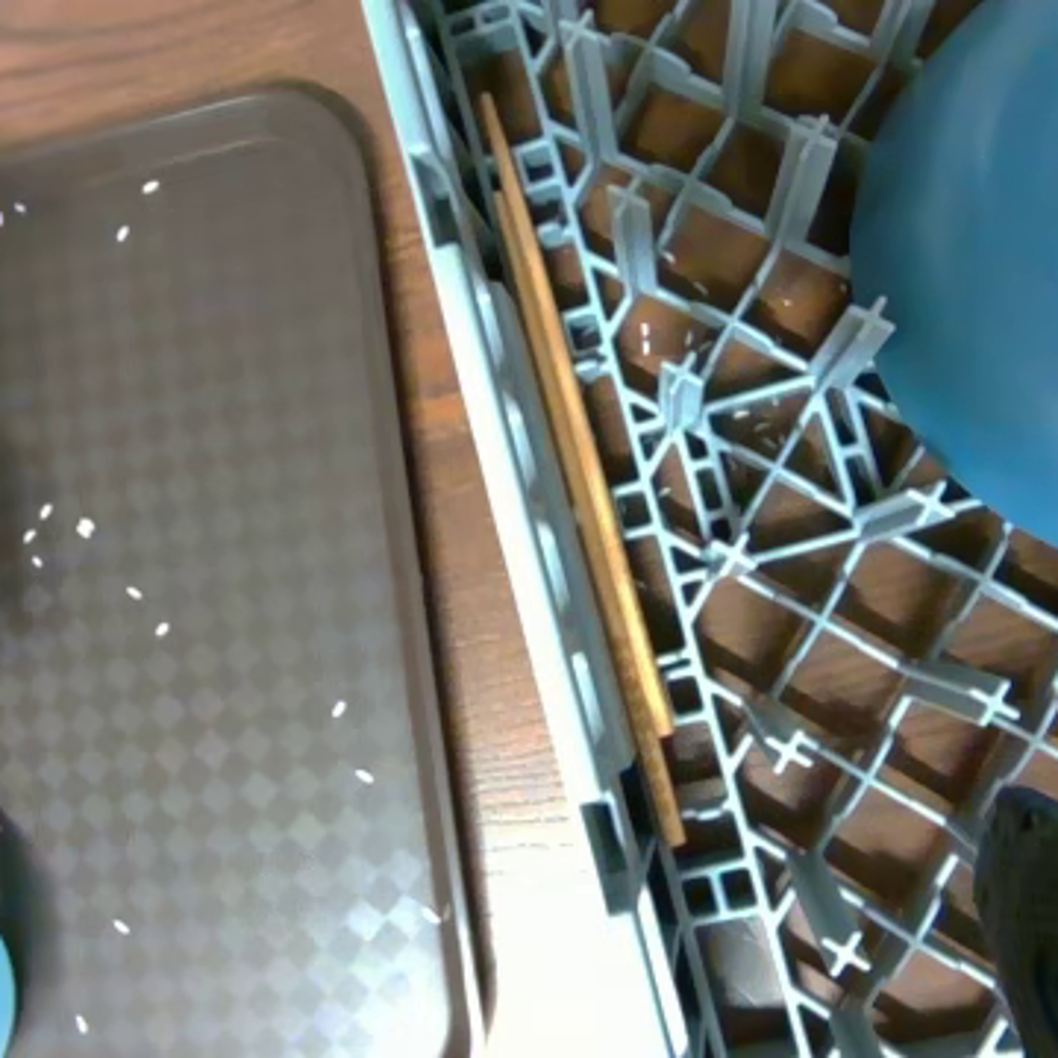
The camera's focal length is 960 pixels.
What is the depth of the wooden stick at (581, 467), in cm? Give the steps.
Physical size ≈ 27.4 cm
Edge pixels: (482, 99), (683, 842)
Size in pixels = √((683 − 482)² + (842 − 99)²) = 770 px
Depth = focal length × physical size / size in pixels = 960 × 27.4 / 770 = 34.2 cm
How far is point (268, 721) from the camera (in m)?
0.37
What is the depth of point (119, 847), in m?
0.38
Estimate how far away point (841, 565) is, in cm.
32.2
